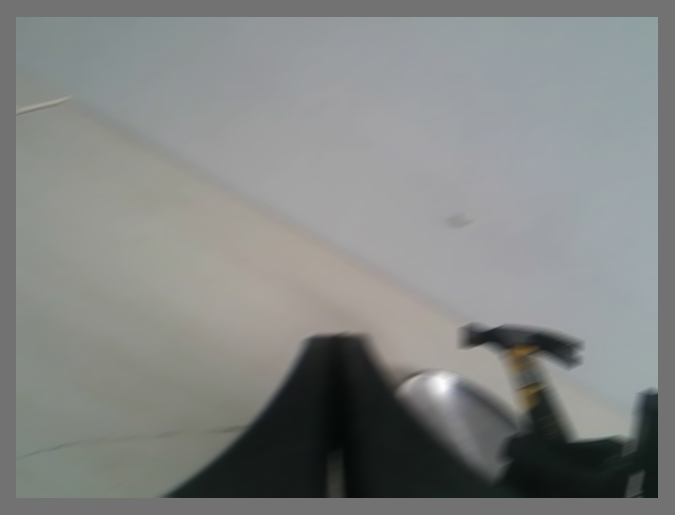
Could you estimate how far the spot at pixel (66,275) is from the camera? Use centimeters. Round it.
41 cm
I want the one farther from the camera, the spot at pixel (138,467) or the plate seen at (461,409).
the plate seen at (461,409)
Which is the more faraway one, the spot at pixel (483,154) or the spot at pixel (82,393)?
the spot at pixel (483,154)
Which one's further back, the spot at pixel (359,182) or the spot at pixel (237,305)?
the spot at pixel (359,182)
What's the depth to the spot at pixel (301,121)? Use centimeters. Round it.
63 cm
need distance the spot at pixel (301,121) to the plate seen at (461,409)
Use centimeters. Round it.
38 cm
